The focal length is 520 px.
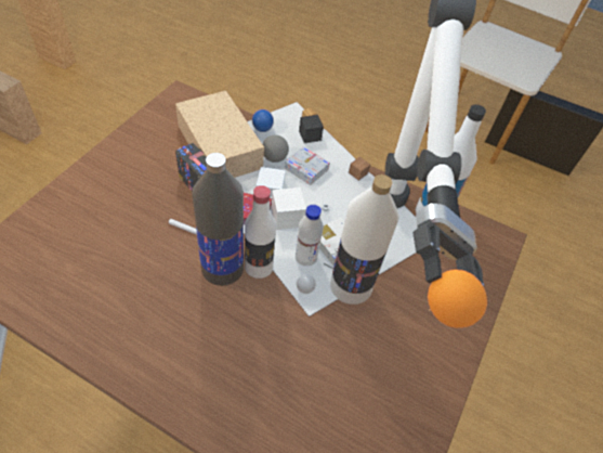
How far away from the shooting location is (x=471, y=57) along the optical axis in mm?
2451

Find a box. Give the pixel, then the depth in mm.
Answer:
(306, 165), 1236 mm

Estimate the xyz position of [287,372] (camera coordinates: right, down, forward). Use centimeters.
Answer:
(-2.6, 26.6, 94.2)

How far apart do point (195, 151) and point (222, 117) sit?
14.4cm

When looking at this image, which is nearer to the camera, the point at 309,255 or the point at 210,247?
the point at 210,247

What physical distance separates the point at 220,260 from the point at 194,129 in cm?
39.0

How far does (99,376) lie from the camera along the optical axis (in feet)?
2.97

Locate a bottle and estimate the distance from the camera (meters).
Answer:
(364, 242), 0.881 meters

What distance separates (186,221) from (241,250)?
8.00 inches

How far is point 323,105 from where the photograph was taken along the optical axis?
2.87m

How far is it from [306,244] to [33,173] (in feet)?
6.15

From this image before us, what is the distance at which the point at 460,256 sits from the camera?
82.9 centimetres

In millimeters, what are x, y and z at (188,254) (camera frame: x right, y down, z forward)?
(-237, 58, 1084)

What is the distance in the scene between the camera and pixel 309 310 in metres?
1.02

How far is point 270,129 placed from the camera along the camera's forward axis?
51.86 inches

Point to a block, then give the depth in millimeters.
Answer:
(288, 207), 1101 millimeters

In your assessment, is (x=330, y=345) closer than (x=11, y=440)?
Yes

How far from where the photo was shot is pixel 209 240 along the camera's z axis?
92.6 centimetres

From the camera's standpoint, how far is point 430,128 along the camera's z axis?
91.7cm

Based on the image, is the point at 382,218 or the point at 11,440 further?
the point at 11,440
